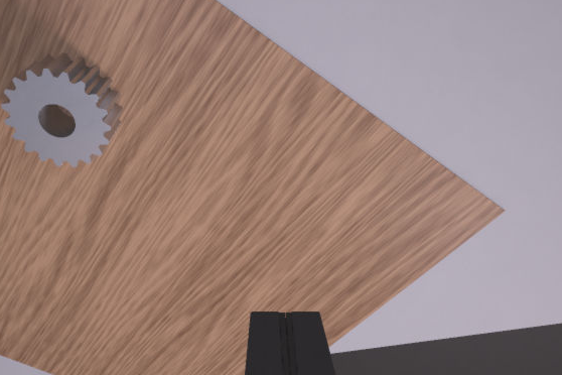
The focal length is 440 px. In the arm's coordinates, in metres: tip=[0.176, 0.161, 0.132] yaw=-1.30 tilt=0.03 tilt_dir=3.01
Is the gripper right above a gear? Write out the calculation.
Gear: pixel (51, 121)
Spot straight below the gripper: (275, 200)
Offset right in the picture: about -0.091 m
Offset up in the picture: about 0.046 m
Picture right, in the arm's axes = (cos(yaw), sin(yaw)) = (cos(-1.30), sin(-1.30)) = (0.267, -0.964)
Picture up, in the arm's axes = (-sin(yaw), cos(yaw)) = (0.964, 0.267)
Move = offset right * picture right + offset up * picture up = -0.091 * (0.267, -0.964) + 0.046 * (0.964, 0.267) = (0.020, 0.100) m
Target = tip + move = (0.176, 0.161) + (0.020, 0.100) = (0.196, 0.261) m
Length of the move = sqrt(0.020^2 + 0.100^2) = 0.102 m
Lined up (within 0.02 m)? 0.102 >= 0.02, so no
